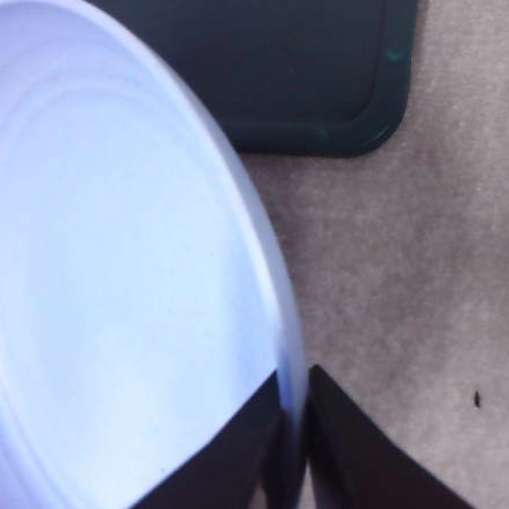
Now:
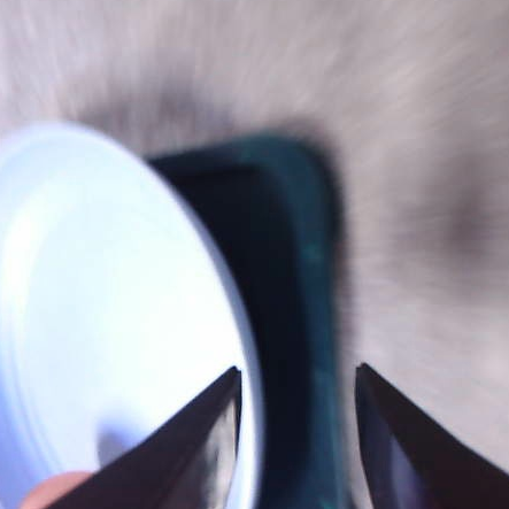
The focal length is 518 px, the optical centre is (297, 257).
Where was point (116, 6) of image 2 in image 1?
out of view
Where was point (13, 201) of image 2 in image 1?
out of view
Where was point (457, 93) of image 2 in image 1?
out of view
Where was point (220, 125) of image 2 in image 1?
out of view
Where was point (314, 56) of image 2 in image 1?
out of view
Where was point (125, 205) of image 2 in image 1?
out of view
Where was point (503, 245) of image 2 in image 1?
out of view
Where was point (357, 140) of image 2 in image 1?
out of view
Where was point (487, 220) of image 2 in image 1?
out of view
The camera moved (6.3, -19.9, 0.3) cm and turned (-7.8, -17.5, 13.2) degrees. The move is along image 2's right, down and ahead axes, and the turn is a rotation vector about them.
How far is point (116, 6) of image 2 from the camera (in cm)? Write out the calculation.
Match in image 1: out of view, so can't triangulate
Depth ≈ 21.3 cm
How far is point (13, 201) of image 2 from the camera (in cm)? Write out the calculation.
Match in image 1: out of view, so can't triangulate
Depth ≈ 23.6 cm
